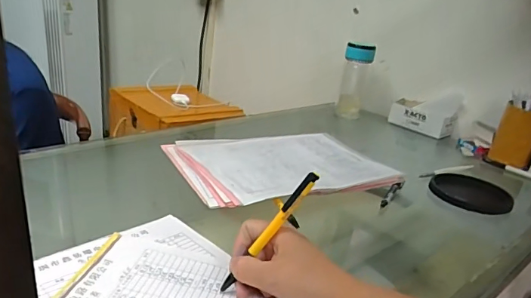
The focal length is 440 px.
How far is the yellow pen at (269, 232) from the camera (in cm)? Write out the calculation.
Edge pixels: (315, 173), (223, 291)
True size across the line of sight: about 13.2 cm
Size in pixels = sqrt((315 - 223)^2 + (291 - 173)^2) = 150 px
Distance from the camera = focal length * true size / size in pixels = 440 * 13.2 / 150 = 38.7 cm
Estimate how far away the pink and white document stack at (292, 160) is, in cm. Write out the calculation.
Edge pixels: (182, 175), (392, 168)
True size across the line of sight: about 33.8 cm
Size in pixels = sqrt((392 - 182)^2 + (175 - 168)^2) = 210 px
Distance from the camera = focal length * true size / size in pixels = 440 * 33.8 / 210 = 70.8 cm
